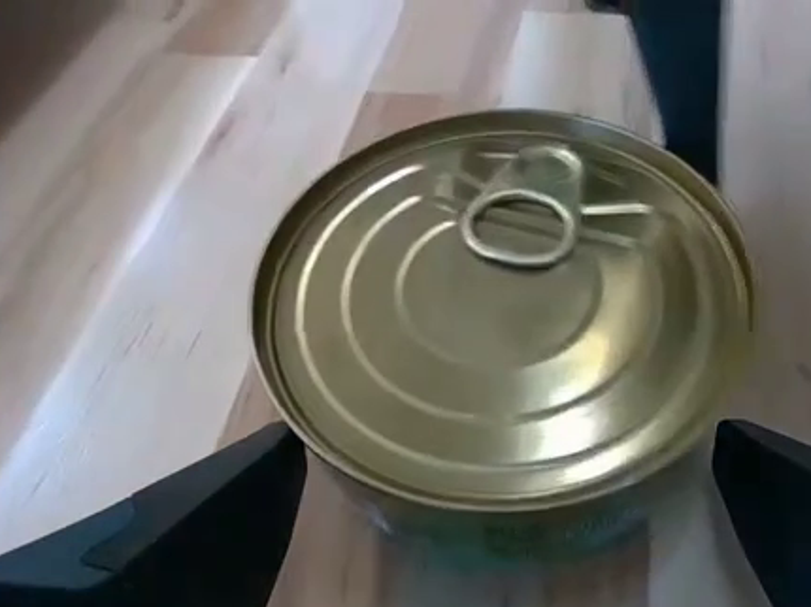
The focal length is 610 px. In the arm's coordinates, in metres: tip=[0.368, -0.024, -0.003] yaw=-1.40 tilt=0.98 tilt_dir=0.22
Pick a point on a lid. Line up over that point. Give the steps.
Lid: at (502, 293)
Spot straight below the gripper: (519, 451)
Offset right in the picture ≈ -0.002 m
Offset up in the picture ≈ 0.018 m
Picture right, in the arm's axes = (cos(yaw), sin(yaw)) = (cos(-1.40), sin(-1.40)) = (0.170, -0.985)
Picture up, in the arm's axes = (-sin(yaw), cos(yaw)) = (0.985, 0.170)
Move = offset right × picture right + offset up × picture up = -0.002 × (0.170, -0.985) + 0.018 × (0.985, 0.170) = (0.017, 0.005) m
Goal = tip + move = (0.368, -0.024) + (0.017, 0.005) = (0.385, -0.019) m
Distance to move = √(0.017² + 0.005²) = 0.018 m
Lined up before the move (within 0.02 m)? 0.018 < 0.02, so yes
